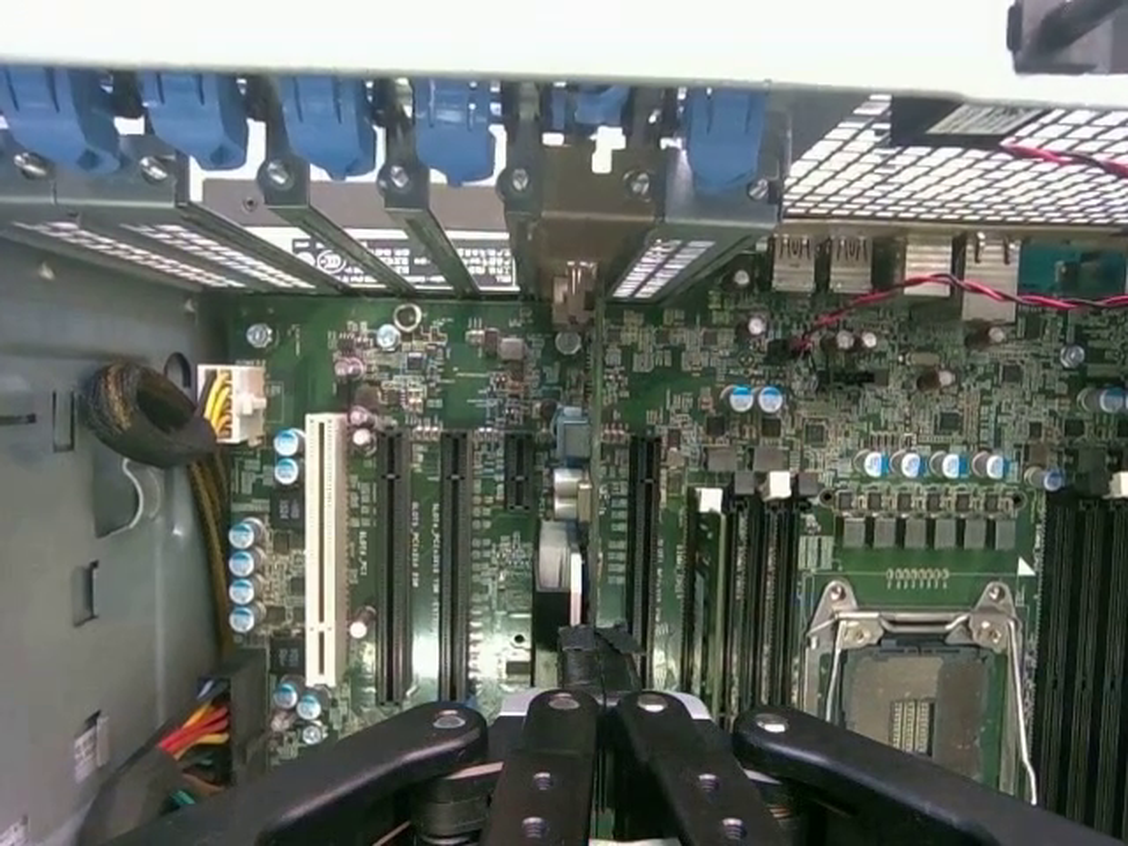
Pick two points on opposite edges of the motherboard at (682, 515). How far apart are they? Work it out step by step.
True span: about 27.3 cm
Endpoints: (233, 493), (1045, 533)
Apparent span = sqrt((1045 - 233)^2 + (533 - 493)^2) = 813 px
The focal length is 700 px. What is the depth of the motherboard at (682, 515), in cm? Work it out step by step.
Distance from the camera = focal length * true span / apparent span = 700 * 27.3 / 813 = 23.5 cm
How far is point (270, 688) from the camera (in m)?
0.225
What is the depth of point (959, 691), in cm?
23.6
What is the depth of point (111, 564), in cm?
17.8
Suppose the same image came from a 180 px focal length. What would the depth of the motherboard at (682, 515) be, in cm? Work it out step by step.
Distance from the camera = focal length * true span / apparent span = 180 * 27.3 / 813 = 6.0 cm
